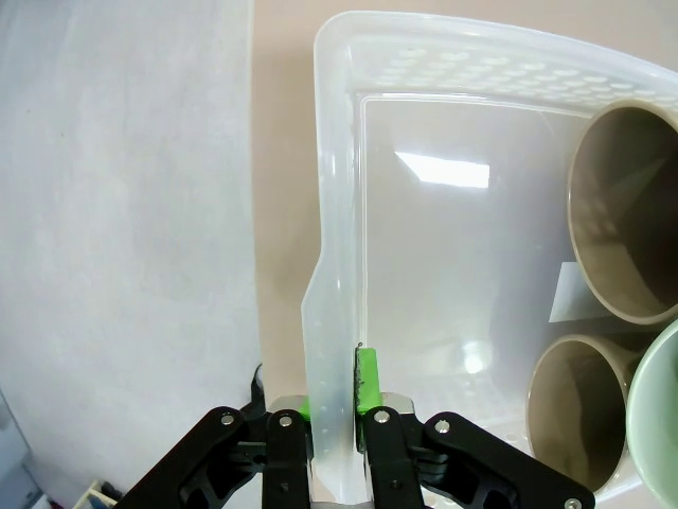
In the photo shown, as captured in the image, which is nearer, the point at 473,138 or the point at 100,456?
the point at 473,138

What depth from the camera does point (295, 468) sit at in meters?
0.09

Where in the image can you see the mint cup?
[658, 423]

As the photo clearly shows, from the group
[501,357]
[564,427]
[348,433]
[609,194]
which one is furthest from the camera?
[501,357]

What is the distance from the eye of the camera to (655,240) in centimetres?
15.1

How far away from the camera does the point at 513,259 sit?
192mm

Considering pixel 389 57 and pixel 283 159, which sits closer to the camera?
pixel 389 57

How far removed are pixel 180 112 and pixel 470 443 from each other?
47.57 inches

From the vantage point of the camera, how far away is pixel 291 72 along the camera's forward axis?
0.651 ft

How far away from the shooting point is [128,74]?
1.04 metres

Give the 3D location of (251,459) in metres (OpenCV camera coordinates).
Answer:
(-0.025, 0.059, 0.100)

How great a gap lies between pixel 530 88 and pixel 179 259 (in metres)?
1.25

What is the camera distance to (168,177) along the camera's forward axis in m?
1.14

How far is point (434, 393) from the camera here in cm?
23.0

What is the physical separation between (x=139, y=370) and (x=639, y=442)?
1736 millimetres

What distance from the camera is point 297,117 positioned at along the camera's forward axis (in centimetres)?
20.7

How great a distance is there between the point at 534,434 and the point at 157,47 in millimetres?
1313

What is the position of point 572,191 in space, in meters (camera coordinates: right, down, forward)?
(0.104, -0.030, 0.147)
